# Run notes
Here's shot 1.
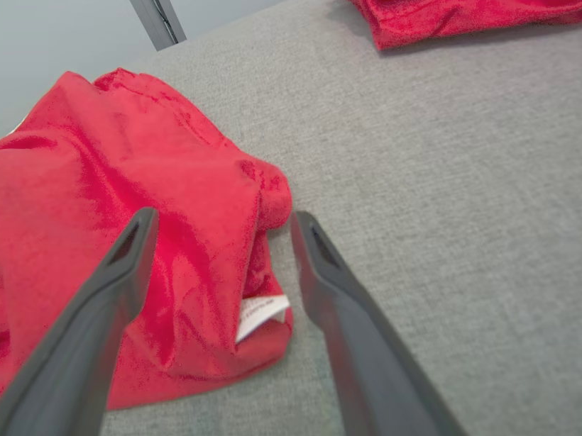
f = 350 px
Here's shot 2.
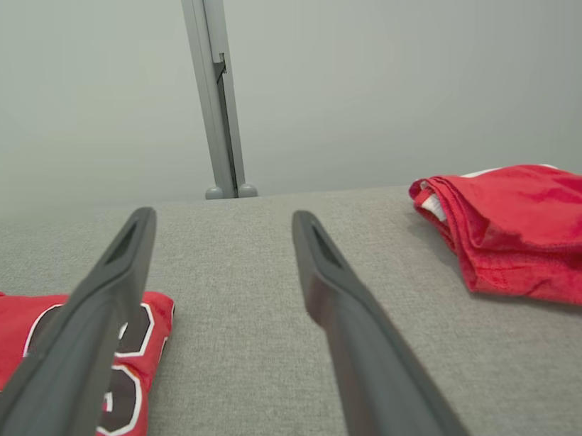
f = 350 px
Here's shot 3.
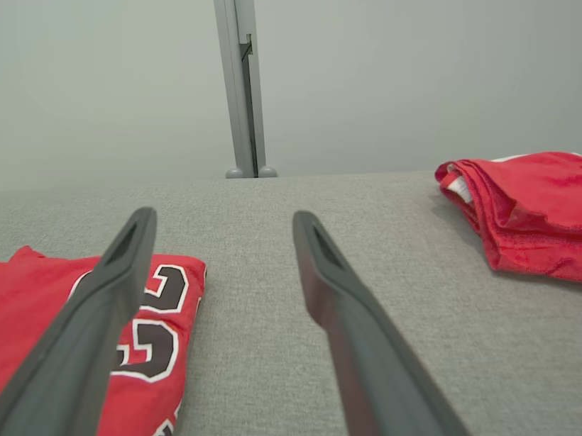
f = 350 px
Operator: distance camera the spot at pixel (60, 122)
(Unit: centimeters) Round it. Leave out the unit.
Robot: 67
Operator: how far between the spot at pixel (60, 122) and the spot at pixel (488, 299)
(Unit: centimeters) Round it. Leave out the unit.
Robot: 80
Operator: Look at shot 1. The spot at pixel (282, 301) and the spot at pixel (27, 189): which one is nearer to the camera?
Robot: spot at pixel (282, 301)
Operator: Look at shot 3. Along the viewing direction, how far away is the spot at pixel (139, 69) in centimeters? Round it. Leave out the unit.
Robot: 62
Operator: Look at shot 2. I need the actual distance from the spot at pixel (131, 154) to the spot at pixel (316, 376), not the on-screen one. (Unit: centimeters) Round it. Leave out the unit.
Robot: 61
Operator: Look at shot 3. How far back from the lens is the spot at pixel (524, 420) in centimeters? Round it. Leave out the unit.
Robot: 19
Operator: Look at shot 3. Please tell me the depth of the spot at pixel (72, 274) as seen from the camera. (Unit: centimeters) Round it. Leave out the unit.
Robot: 23
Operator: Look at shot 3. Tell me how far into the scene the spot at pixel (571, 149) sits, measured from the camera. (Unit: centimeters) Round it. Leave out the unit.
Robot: 71
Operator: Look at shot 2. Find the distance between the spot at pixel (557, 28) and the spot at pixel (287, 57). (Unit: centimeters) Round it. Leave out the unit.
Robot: 43
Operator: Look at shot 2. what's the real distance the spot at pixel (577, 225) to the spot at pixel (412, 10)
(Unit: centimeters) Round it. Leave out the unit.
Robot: 45
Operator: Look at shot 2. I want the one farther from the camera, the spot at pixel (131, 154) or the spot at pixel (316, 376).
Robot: spot at pixel (131, 154)
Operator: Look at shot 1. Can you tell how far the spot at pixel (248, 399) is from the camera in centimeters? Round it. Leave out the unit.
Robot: 13
